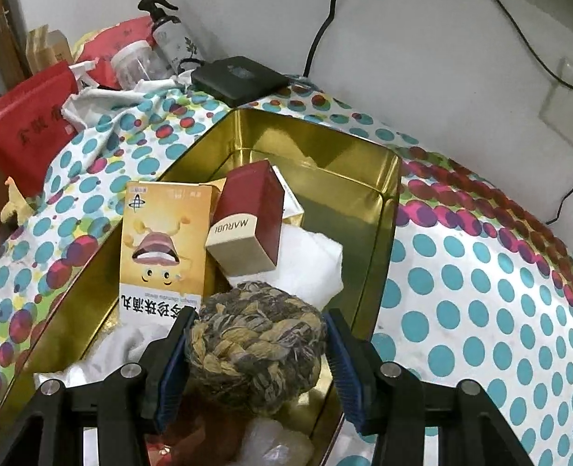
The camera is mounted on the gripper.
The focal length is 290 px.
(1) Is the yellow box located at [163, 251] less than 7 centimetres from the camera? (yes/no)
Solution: No.
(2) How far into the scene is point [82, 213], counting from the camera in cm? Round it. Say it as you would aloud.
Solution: Twenty-two centimetres.
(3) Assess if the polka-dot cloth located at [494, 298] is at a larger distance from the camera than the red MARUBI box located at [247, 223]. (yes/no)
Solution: Yes.
